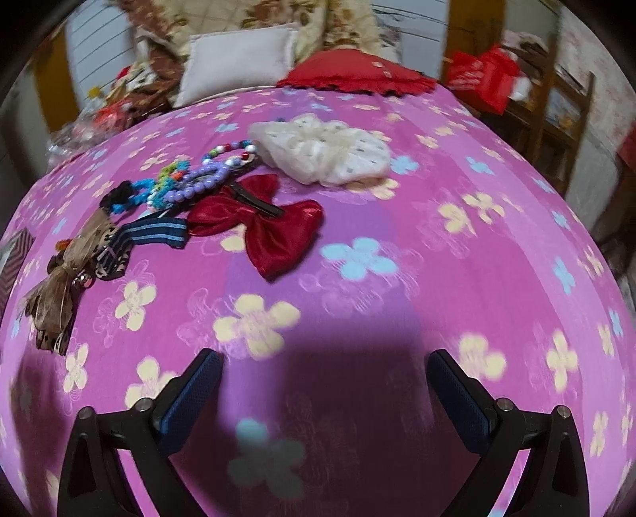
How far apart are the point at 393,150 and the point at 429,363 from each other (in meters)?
0.227

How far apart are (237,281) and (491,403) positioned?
0.457 ft

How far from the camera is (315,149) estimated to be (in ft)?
0.558

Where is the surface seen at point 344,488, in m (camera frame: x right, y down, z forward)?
(0.011, 0.089, 0.078)

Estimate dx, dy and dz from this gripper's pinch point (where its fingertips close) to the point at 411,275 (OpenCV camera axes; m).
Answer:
(0.054, -0.041, 0.011)

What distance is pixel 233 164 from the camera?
199 millimetres

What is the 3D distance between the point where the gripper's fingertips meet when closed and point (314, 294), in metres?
0.031

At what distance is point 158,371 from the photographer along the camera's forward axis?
0.350 feet

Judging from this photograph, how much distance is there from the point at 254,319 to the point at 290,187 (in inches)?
4.69

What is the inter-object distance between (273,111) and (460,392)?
42.2cm

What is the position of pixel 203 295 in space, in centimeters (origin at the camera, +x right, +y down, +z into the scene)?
(-6.9, 0.8, 13.4)

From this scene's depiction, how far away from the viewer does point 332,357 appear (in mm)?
114

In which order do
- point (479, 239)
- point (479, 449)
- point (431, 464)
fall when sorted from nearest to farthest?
1. point (479, 449)
2. point (431, 464)
3. point (479, 239)

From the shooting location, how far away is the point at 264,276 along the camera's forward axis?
0.132 metres

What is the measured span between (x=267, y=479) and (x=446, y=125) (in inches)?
18.99

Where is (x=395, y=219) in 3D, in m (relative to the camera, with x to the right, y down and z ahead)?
(0.055, -0.046, 0.168)

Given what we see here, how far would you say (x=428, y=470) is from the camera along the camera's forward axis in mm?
80

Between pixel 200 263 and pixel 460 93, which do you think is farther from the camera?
pixel 460 93

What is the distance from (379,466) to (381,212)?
0.161 metres

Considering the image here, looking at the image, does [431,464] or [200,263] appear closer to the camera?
[431,464]

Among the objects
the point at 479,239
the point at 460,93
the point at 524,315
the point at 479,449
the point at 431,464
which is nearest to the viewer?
the point at 479,449

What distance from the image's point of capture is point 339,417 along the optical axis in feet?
0.321

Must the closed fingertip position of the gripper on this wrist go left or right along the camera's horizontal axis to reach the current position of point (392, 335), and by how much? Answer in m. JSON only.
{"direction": "right", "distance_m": 0.036}

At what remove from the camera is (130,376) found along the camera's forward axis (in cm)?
10.3

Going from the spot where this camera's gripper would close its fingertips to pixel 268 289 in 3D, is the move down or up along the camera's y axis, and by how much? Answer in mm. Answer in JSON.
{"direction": "up", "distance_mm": 33}

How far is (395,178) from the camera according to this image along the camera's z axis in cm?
20.0
